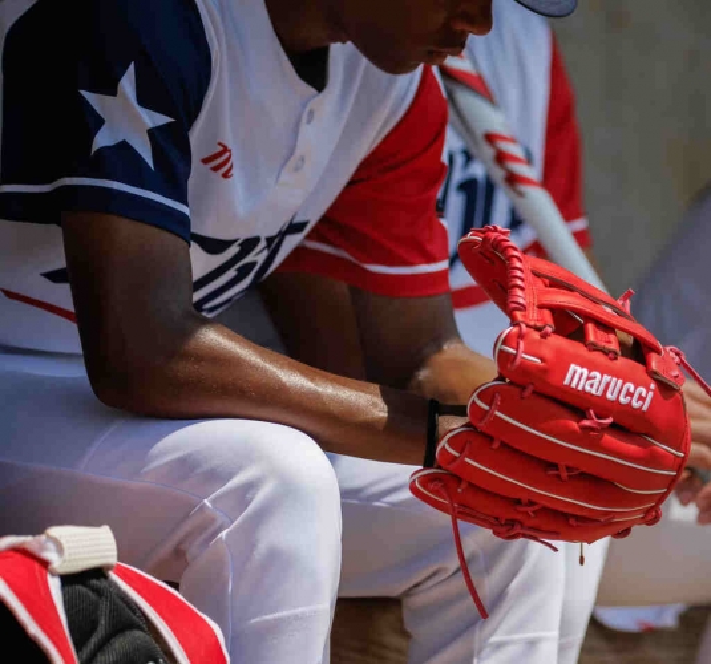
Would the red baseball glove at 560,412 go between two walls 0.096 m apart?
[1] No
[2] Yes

1

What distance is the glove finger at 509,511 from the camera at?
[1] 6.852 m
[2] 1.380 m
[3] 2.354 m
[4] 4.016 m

2

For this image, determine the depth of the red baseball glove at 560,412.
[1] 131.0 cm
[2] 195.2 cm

1

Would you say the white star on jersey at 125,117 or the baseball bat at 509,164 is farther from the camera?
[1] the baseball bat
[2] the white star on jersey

1

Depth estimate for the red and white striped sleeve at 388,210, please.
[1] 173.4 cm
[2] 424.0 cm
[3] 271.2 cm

1

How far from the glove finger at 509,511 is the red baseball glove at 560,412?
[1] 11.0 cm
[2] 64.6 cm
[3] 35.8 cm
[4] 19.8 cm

1

